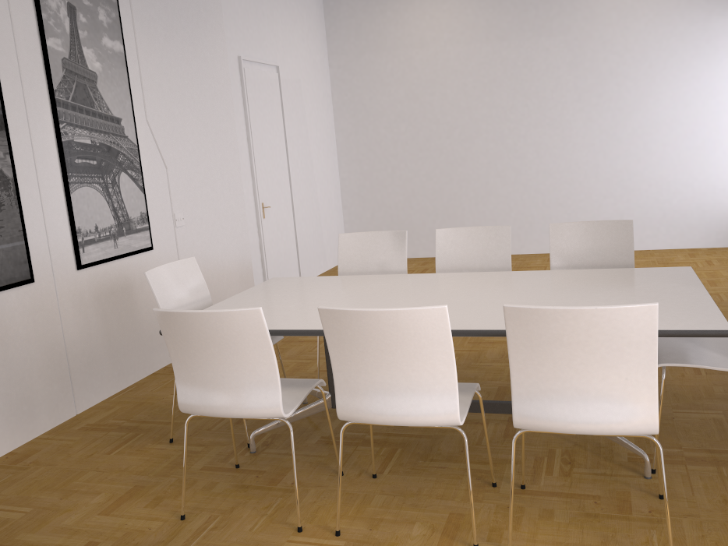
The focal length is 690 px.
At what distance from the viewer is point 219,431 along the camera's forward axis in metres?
3.84

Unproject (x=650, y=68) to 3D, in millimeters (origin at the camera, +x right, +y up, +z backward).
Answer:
(3229, 2302, -7738)

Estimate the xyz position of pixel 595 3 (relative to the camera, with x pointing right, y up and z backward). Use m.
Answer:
(2.62, 3.06, -7.78)

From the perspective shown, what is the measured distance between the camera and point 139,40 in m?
4.98

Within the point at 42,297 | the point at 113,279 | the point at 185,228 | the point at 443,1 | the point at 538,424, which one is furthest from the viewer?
the point at 443,1

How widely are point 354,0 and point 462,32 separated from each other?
145cm

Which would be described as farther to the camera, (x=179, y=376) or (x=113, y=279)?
(x=113, y=279)

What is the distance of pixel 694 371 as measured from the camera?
13.4ft

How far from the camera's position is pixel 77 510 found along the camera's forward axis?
310 cm

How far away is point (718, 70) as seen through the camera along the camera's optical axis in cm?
753

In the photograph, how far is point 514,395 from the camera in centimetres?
240

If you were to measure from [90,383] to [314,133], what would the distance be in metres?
4.78

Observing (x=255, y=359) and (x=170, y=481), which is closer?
(x=255, y=359)

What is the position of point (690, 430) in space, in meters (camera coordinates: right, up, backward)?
(1.57, -0.76, -3.33)

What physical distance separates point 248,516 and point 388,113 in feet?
21.9

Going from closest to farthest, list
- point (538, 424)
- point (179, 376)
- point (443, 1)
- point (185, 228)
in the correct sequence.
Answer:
1. point (538, 424)
2. point (179, 376)
3. point (185, 228)
4. point (443, 1)

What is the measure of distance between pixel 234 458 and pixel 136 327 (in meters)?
1.77

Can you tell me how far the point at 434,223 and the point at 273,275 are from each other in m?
2.57

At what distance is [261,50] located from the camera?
7.14 meters

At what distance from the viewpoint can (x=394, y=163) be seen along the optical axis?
29.2 feet

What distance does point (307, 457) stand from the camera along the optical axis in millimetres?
3415

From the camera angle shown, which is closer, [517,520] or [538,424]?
[538,424]

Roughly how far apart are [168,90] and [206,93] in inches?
21.8
